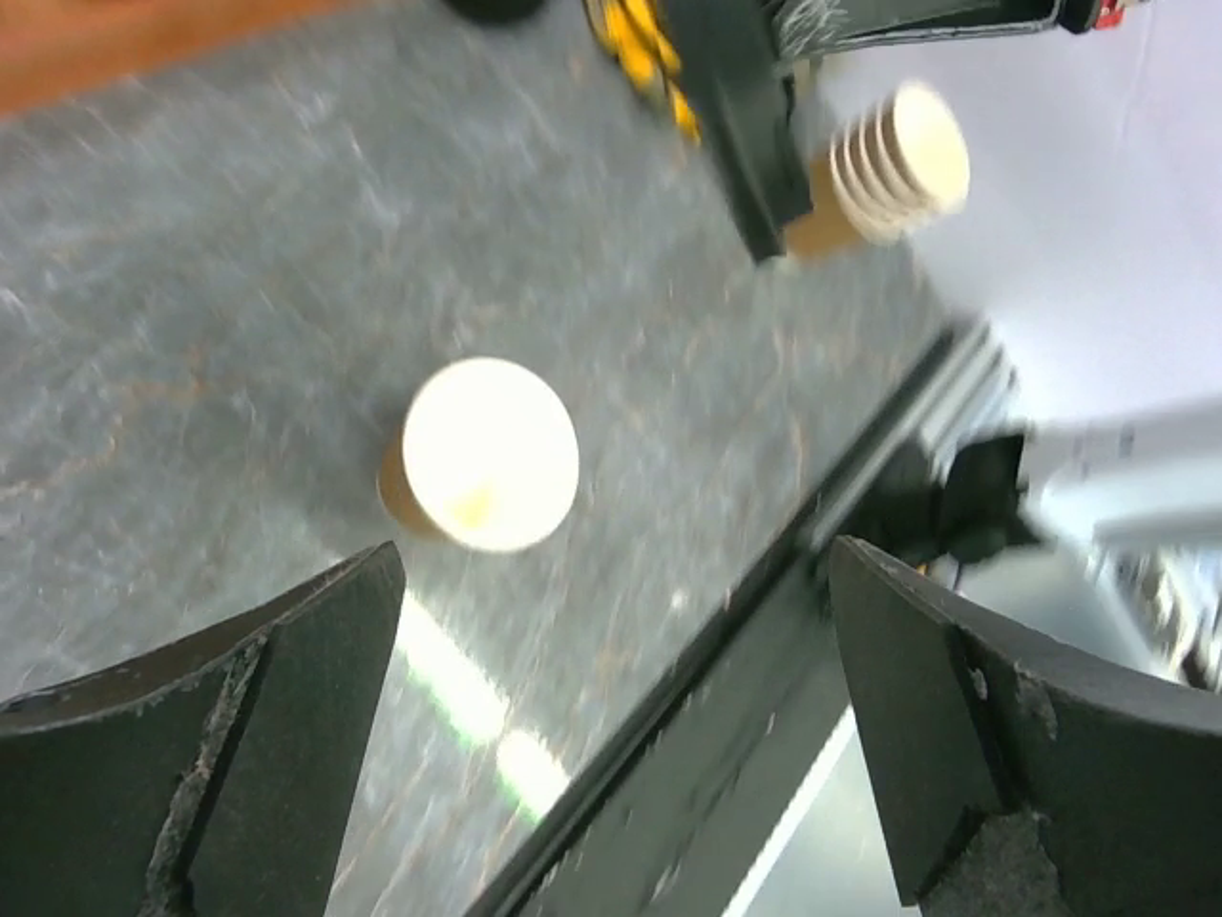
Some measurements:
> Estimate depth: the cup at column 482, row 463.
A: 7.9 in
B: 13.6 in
B
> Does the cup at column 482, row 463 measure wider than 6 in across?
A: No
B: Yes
A
